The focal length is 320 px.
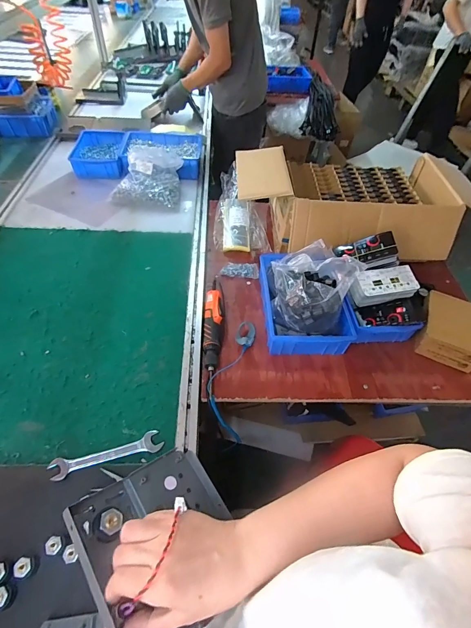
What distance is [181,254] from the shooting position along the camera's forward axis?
93.7 cm

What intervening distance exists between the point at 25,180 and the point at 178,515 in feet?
4.158

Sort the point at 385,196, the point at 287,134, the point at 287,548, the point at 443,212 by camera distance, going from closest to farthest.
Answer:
1. the point at 287,548
2. the point at 443,212
3. the point at 385,196
4. the point at 287,134

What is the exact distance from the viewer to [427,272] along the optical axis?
100.9 centimetres

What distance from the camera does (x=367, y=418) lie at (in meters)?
1.148

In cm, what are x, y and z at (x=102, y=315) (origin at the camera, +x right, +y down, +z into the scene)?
(-32.8, 0.4, 79.0)

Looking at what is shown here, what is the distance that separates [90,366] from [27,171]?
2.959ft

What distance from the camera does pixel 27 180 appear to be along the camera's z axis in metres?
1.137

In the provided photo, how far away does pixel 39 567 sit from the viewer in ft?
1.578

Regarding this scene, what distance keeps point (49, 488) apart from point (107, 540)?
302mm

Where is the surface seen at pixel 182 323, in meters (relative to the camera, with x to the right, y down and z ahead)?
(-0.130, 0.023, 0.792)

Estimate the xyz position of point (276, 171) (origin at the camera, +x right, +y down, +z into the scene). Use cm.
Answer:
(11.9, -41.6, 93.8)

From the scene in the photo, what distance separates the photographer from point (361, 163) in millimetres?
2316

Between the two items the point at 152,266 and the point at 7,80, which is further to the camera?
the point at 7,80

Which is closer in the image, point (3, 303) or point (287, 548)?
point (287, 548)

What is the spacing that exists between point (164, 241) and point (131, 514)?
77.0cm

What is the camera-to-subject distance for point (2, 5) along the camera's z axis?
1134 millimetres

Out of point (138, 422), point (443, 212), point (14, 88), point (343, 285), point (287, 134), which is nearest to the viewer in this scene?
point (138, 422)

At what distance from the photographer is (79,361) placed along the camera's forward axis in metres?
0.715

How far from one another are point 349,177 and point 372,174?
90 mm

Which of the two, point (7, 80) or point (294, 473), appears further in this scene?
point (7, 80)

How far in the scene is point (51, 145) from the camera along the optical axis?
1.285 meters

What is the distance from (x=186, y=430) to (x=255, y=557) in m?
0.380
